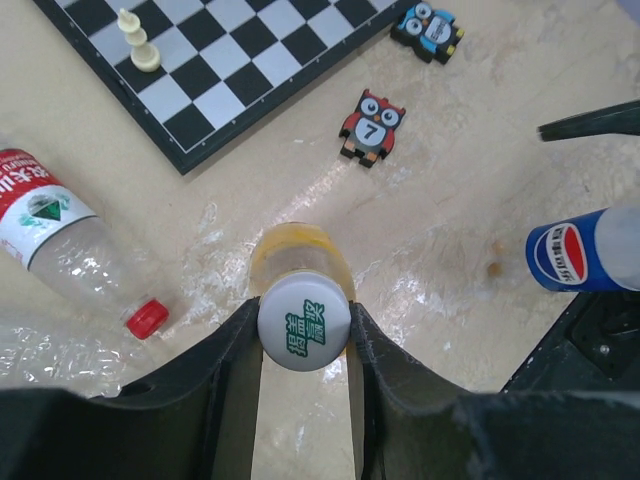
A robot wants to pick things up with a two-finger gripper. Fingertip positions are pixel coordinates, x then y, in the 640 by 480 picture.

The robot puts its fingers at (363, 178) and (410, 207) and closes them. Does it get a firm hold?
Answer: No

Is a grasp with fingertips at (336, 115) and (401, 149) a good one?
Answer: Yes

